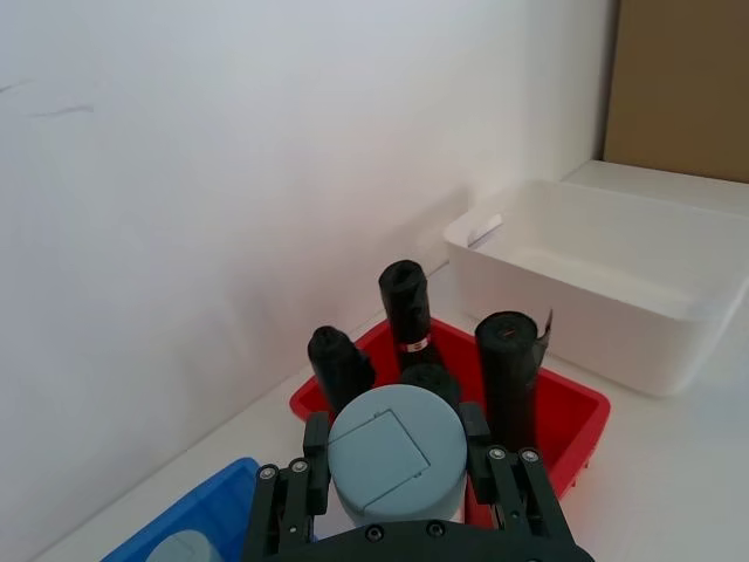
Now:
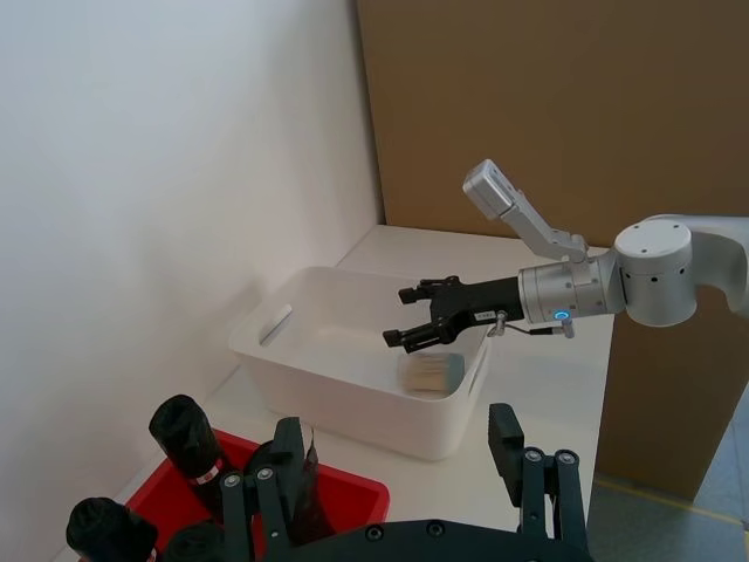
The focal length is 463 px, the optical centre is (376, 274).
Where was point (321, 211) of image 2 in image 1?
[541, 130]
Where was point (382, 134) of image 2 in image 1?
[626, 50]
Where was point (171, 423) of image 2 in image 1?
[399, 282]
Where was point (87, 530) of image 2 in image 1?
[326, 350]
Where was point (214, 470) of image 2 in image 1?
[424, 341]
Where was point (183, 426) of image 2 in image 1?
[411, 286]
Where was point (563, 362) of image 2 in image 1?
out of view
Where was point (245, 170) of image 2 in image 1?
[480, 67]
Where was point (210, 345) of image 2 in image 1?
[416, 242]
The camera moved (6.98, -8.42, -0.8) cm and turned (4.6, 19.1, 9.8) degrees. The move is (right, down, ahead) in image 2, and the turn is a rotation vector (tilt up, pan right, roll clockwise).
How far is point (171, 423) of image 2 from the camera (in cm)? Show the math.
Same point in image 1: (399, 282)
Lens distortion: small
With the camera's turn undone = (399, 282) rotated by (-4.6, -19.1, -9.8) degrees = (246, 330)
Parallax in y = 330 - 423 = -93 px
Pixels from centre = 330 - 274 = 56 px
Depth = (focal length * move down - pixels from centre * move ahead) / parallax = (463 * (-8.42) - 56 * (-0.8)) / (-93) = (-3898.46 - (-44.8)) / (-93) = -3853.66 / (-93) = 41.4 cm
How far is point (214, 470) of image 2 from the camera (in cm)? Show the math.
Same point in image 1: (424, 341)
Lens distortion: small
With the camera's turn undone = (424, 341) rotated by (-4.6, -19.1, -9.8) degrees = (282, 385)
Parallax in y = 385 - 470 = -85 px
Pixels from centre = 385 - 274 = 111 px
Depth = (focal length * move down - pixels from centre * move ahead) / parallax = (463 * (-8.42) - 111 * (-0.8)) / (-85) = (-3898.46 - (-88.8)) / (-85) = -3809.66 / (-85) = 44.8 cm
